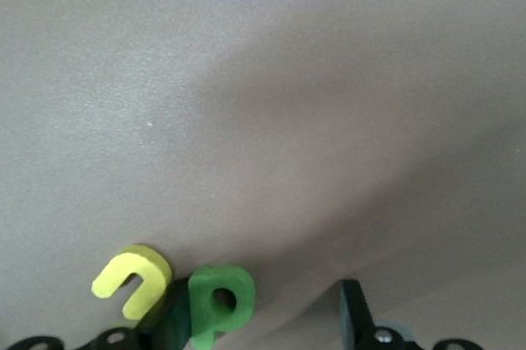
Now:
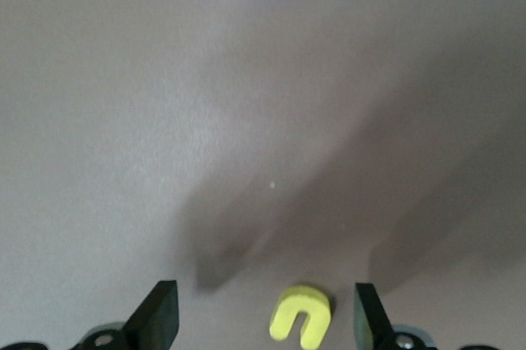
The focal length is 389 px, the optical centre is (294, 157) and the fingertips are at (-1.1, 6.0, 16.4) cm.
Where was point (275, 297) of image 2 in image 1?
[113, 251]
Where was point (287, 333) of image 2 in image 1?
[111, 292]
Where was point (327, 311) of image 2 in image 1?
[161, 281]
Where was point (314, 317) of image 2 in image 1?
[147, 282]
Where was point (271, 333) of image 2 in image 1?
[92, 289]
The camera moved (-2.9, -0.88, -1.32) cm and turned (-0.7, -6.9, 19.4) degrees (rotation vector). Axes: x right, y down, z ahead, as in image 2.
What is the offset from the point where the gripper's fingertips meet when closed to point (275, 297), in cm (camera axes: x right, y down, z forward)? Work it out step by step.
In image 1: (113, 251)
Lens distortion: small
With the camera's turn undone = (113, 251) rotated by (0.7, 6.9, -19.4) degrees = (205, 287)
Disparity in x = 205 − 275 = -70 px
Pixels from centre = 205 − 294 = -89 px
Depth = (focal length × move right − pixels from centre × move ahead) ÷ disparity = (389 × (-2.9) − (-89) × (-1.32)) ÷ (-70) = (-1128.1 − 117.48) ÷ (-70) = -1245.58 ÷ (-70) = 17.8 cm
Right of the camera = (x − centre x) × depth ÷ focal length = (275 − 294) × 17.8 ÷ 389 = -0.9 cm
Down from the camera = (y − centre y) × depth ÷ focal length = (297 − 157) × 17.8 ÷ 389 = 6.4 cm
From the fingertips = (right, down, depth) − fingertips = (-0.9, 6.4, 17.8) − (-1.1, 6.0, 16.4) = (0.2, 0.4, 1.4) cm
Is that point where the fingertips would close? maybe
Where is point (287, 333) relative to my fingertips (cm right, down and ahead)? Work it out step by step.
In image 1: (111, 292)
Lens distortion: small
With the camera's turn undone = (111, 292) rotated by (0.7, 6.9, -19.4) degrees = (216, 325)
Disparity in x = 216 − 287 = -71 px
Pixels from centre = 216 − 294 = -78 px
Depth = (focal length × move right − pixels from centre × move ahead) ÷ disparity = (389 × (-2.9) − (-78) × (-1.32)) ÷ (-71) = (-1128.1 − 102.96) ÷ (-71) = -1231.06 ÷ (-71) = 17.3 cm
Right of the camera = (x − centre x) × depth ÷ focal length = (287 − 294) × 17.3 ÷ 389 = -0.3 cm
Down from the camera = (y − centre y) × depth ÷ focal length = (333 − 157) × 17.3 ÷ 389 = 7.8 cm
From the fingertips = (right, down, depth) − fingertips = (-0.3, 7.8, 17.3) − (-1.1, 6.0, 16.4) = (0.8, 1.8, 0.9) cm
Is that point where the fingertips would close? no
